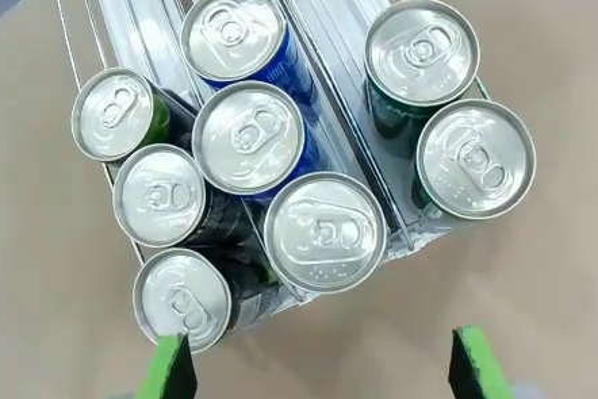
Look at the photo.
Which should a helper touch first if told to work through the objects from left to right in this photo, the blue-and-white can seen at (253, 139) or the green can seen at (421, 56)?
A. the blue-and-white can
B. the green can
A. the blue-and-white can

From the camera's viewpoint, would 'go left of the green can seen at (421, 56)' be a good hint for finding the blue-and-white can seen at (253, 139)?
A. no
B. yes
B. yes

